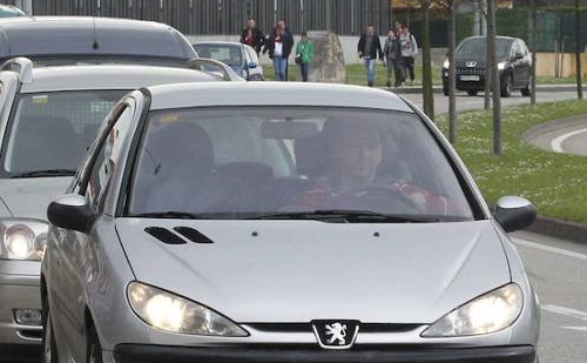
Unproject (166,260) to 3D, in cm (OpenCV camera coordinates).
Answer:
(-50, 31, 1016)

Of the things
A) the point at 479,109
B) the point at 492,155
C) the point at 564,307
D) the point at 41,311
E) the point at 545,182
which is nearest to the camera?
the point at 41,311

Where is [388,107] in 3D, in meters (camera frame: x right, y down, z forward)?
(0.43, -0.33, 11.60)

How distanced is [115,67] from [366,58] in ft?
199

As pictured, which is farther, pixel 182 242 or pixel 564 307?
pixel 564 307

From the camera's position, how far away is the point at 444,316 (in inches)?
389

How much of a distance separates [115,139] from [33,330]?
190 cm

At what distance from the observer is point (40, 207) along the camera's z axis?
13.4m

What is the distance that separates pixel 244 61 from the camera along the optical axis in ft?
157

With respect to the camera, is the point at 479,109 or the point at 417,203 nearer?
the point at 417,203

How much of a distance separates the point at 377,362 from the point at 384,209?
1259mm

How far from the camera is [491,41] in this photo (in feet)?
127

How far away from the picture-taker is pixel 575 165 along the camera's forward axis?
3407 centimetres

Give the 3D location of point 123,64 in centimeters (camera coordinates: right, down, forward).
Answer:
(-115, -80, 1766)

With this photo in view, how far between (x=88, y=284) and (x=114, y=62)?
24.3 feet

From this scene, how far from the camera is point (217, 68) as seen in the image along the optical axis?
760 inches

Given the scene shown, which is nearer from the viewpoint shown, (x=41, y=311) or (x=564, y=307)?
(x=41, y=311)

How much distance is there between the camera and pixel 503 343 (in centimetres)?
1000

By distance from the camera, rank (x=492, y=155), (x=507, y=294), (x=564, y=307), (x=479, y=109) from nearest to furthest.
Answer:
(x=507, y=294) < (x=564, y=307) < (x=492, y=155) < (x=479, y=109)

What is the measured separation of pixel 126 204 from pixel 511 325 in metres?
1.82

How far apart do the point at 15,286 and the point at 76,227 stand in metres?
2.26

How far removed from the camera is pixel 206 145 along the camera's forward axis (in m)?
11.2

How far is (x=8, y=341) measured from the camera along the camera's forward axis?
13.1 meters
